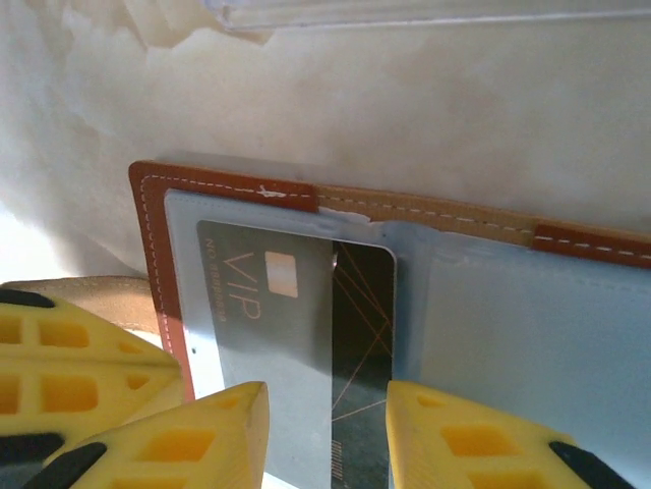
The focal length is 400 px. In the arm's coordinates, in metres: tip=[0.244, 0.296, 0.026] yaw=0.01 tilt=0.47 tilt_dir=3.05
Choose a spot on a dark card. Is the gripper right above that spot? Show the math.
Dark card: at (361, 336)
Going straight down, the gripper lands at: (342, 379)
Gap right in the picture ≈ 0.005 m
Gap up in the picture ≈ 0.014 m
Picture right, in the arm's axes = (cos(yaw), sin(yaw)) = (cos(0.01), sin(0.01)) = (1.000, 0.010)
Picture up, in the arm's axes = (-sin(yaw), cos(yaw)) = (-0.010, 1.000)
Move = gap right * picture right + gap up * picture up = 0.005 * (1.000, 0.010) + 0.014 * (-0.010, 1.000) = (0.005, 0.014) m
New position = tip + move = (0.244, 0.296) + (0.005, 0.014) = (0.249, 0.310) m
Length of the move = sqrt(0.005^2 + 0.014^2) = 0.015 m
Lined up (within 0.02 m)? 0.015 < 0.02, so yes
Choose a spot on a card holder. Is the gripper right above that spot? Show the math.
Card holder: at (153, 234)
Going straight down, the gripper lands at: (342, 379)
Gap right in the picture ≈ -0.061 m
Gap up in the picture ≈ 0.028 m
Picture right, in the arm's axes = (cos(yaw), sin(yaw)) = (cos(0.01), sin(0.01)) = (1.000, 0.010)
Picture up, in the arm's axes = (-sin(yaw), cos(yaw)) = (-0.010, 1.000)
Move = gap right * picture right + gap up * picture up = -0.061 * (1.000, 0.010) + 0.028 * (-0.010, 1.000) = (-0.061, 0.027) m
New position = tip + move = (0.244, 0.296) + (-0.061, 0.027) = (0.183, 0.323) m
Length of the move = sqrt((-0.061)^2 + 0.027^2) = 0.067 m
Lined up (within 0.02 m)? 0.067 >= 0.02, so no
